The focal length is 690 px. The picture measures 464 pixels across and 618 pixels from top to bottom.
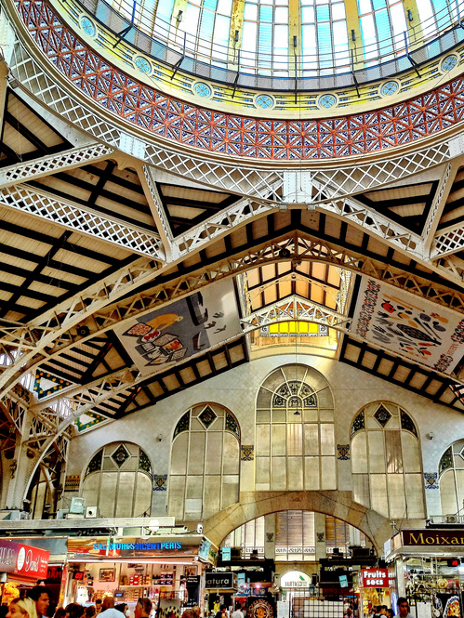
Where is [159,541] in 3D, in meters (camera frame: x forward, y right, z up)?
(20.42, -1.99, -6.48)

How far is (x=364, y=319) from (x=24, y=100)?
1567 cm

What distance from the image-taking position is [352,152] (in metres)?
19.7

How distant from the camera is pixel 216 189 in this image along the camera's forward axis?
63.3ft

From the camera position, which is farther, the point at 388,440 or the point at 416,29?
the point at 388,440

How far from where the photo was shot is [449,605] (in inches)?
330

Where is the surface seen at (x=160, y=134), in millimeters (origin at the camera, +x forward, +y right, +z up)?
(18869, -1982, 4849)

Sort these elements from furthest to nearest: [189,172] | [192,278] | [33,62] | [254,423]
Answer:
[254,423] > [192,278] > [189,172] > [33,62]

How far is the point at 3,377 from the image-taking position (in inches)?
834

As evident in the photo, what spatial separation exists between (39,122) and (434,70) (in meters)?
11.2

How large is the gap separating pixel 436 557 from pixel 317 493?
13.9 meters

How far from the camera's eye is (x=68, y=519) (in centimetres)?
2219

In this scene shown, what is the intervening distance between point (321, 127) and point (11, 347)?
1179 cm

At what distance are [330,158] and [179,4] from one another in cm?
736

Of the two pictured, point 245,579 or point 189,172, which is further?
point 245,579

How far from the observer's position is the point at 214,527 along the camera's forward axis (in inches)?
1229

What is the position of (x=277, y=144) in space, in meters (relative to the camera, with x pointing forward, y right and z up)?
(20.36, 1.37, 4.97)

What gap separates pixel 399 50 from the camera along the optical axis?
2078 cm

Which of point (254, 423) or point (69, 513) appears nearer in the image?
point (69, 513)

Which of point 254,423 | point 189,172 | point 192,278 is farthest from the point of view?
point 254,423

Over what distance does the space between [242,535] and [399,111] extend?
69.7 feet

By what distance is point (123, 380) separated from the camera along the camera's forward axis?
27.6m

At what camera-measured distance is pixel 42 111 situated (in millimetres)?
16134
